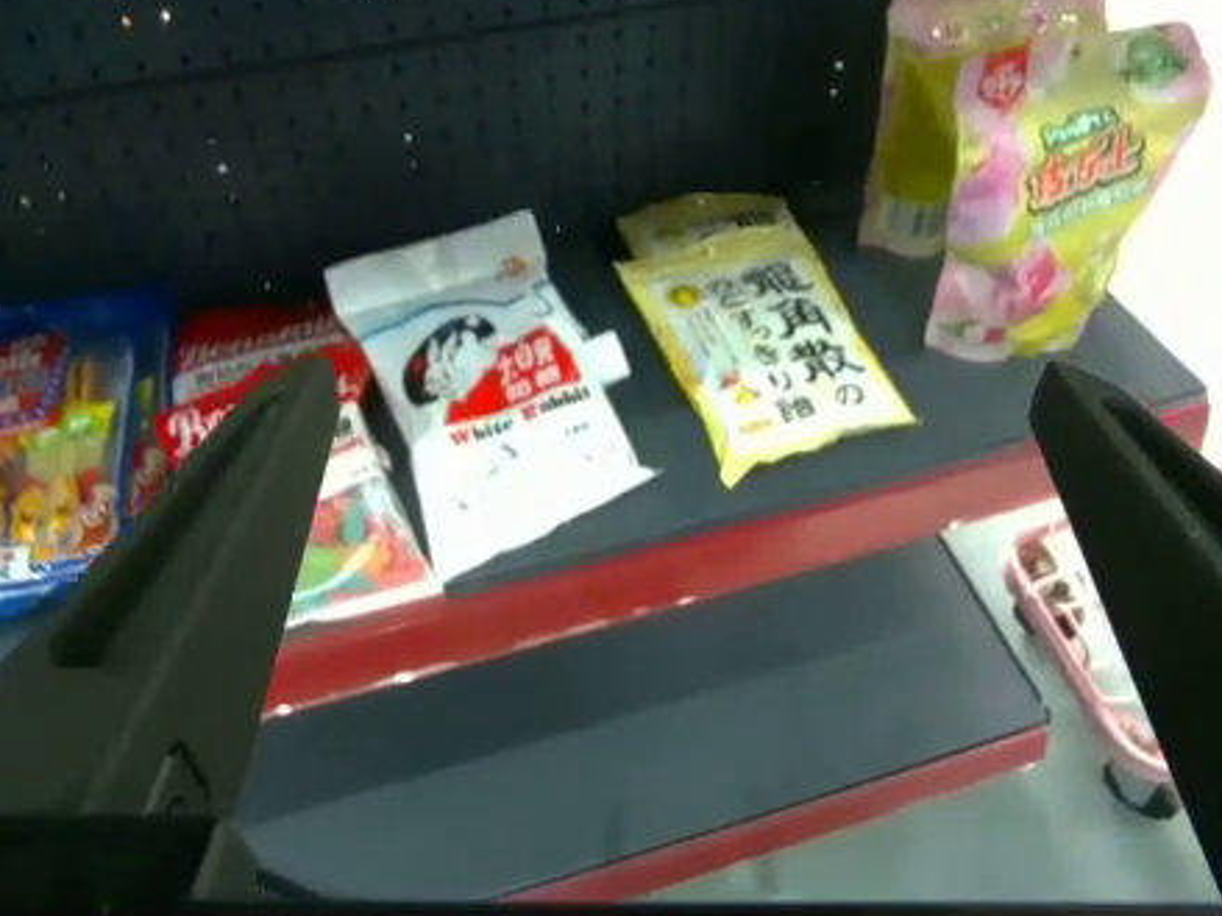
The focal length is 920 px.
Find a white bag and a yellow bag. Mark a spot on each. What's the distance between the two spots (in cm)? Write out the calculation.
White bag: pixel (491, 368), depth ≈ 54.9 cm
Yellow bag: pixel (786, 385), depth ≈ 56.6 cm
Difference in the image plane ≈ 18.0 cm
Depth difference = 56.6 − 54.9 = 1.7 cm
Straight-line distance = √(difference in the image plane² + depth difference²) = √(18.0² + 1.7²) = 18.1 cm
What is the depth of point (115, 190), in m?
0.575
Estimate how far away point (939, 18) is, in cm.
57.2
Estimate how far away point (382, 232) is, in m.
0.655
